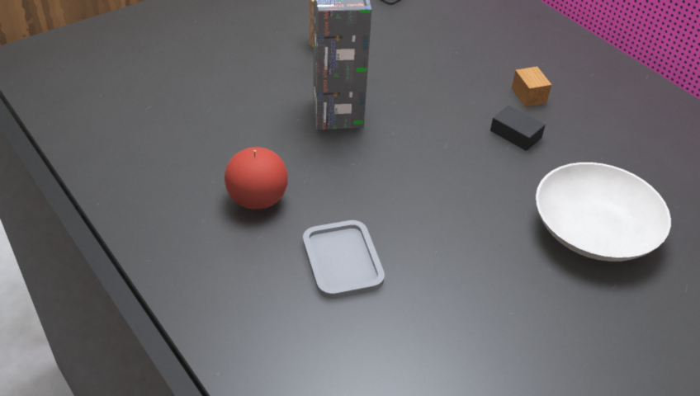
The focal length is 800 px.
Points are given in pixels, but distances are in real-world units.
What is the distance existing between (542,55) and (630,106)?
17.3cm

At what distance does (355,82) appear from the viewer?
3.703 feet

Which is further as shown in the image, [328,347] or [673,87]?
[673,87]

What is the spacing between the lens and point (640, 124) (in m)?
1.22

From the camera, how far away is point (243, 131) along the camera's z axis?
1173 mm

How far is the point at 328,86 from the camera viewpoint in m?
1.13

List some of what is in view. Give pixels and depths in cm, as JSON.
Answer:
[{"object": "block", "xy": [517, 128], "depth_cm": 116.1}, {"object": "box", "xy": [340, 62], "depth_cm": 110.1}, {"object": "bowl", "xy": [603, 211], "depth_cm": 107.9}, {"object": "tray", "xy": [342, 259], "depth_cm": 100.3}]

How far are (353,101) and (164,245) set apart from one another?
0.34 meters

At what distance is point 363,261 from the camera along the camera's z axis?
1001 millimetres

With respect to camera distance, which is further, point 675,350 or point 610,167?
point 610,167

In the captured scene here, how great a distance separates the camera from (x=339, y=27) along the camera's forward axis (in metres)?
1.06

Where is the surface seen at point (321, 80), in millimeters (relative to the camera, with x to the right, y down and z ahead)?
(-40, -164, 1119)

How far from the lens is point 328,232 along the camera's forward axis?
3.392ft

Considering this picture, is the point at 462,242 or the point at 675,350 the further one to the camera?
the point at 462,242

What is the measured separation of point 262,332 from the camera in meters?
0.92

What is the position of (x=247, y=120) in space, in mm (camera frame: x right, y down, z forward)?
(-152, -114, 1191)

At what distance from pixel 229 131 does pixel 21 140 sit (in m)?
0.30

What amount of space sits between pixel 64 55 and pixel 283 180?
0.50 meters
